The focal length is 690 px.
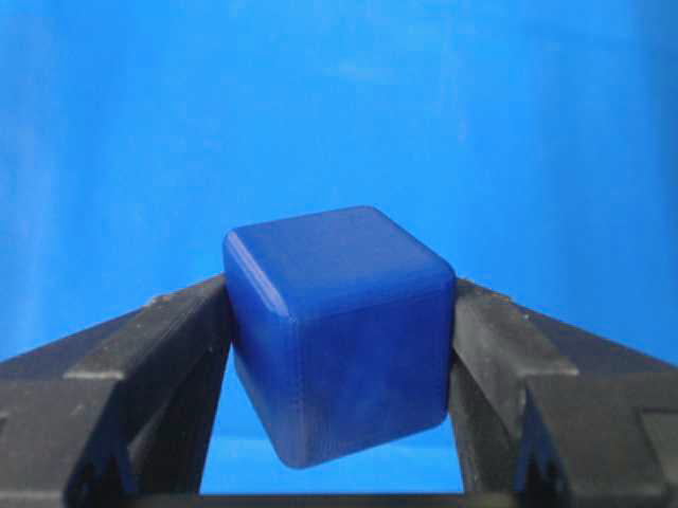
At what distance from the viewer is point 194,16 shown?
0.408 metres

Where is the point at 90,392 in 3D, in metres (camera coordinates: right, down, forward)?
(-0.030, 0.016, 0.086)

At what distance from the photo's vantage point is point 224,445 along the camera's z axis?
344 millimetres

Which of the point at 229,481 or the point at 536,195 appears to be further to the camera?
the point at 536,195

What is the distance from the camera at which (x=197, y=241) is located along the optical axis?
1.212ft

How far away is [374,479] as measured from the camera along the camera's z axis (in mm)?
355

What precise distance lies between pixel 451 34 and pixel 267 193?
0.162m

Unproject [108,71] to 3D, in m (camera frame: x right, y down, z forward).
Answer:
(-0.127, -0.108, 0.387)

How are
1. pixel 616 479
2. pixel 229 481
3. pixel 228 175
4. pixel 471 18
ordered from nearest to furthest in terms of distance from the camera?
pixel 616 479 < pixel 229 481 < pixel 228 175 < pixel 471 18

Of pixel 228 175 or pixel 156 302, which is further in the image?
pixel 228 175

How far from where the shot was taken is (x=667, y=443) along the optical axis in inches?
3.08

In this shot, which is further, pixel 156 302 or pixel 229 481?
pixel 229 481

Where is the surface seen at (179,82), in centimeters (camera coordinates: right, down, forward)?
(-8.8, -10.4, 39.4)

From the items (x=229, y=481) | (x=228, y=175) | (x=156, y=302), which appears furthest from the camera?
(x=228, y=175)

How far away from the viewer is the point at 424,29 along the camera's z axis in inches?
17.08

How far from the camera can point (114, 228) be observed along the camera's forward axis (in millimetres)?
362

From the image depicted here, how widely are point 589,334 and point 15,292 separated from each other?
306 mm

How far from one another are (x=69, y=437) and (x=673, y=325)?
0.404 metres

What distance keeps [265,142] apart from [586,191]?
19.8 cm

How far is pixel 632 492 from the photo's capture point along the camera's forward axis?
7.7 cm

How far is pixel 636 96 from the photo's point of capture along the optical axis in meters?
0.445

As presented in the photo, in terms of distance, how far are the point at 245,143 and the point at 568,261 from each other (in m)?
0.201

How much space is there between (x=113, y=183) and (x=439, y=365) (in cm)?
27.2
